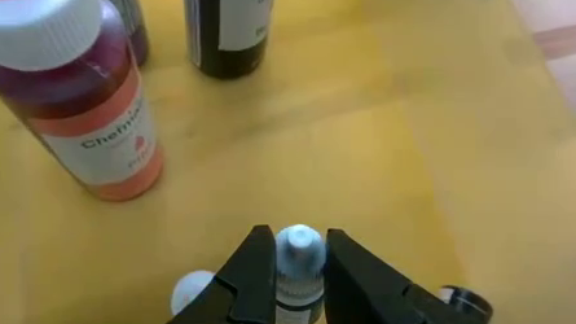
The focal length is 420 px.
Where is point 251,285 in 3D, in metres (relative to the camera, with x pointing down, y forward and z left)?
(0.022, 0.072, 0.006)

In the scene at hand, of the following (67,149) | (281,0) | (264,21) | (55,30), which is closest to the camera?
(55,30)

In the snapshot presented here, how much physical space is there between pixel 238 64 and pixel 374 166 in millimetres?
73

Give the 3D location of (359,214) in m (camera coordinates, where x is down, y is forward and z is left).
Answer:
(0.022, 0.174, -0.029)

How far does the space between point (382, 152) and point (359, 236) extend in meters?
0.040

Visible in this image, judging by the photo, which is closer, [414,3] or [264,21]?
[264,21]

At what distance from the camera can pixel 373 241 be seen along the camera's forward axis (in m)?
0.170

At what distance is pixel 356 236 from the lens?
17.0 centimetres

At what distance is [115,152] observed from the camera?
12.5 cm

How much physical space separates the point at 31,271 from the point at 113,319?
0.035 meters

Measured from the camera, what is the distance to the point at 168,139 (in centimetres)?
17.4

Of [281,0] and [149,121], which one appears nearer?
[149,121]

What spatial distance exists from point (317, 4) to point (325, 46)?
26 millimetres

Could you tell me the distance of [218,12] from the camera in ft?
0.490

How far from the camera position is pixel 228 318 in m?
0.061

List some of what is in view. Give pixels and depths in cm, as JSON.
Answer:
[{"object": "yellow tray", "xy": [462, 110], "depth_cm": 20.3}, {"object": "small bottle", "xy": [298, 265], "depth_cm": 10.9}]

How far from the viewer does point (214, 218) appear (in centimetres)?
16.4

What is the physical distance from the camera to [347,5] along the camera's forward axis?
218 mm
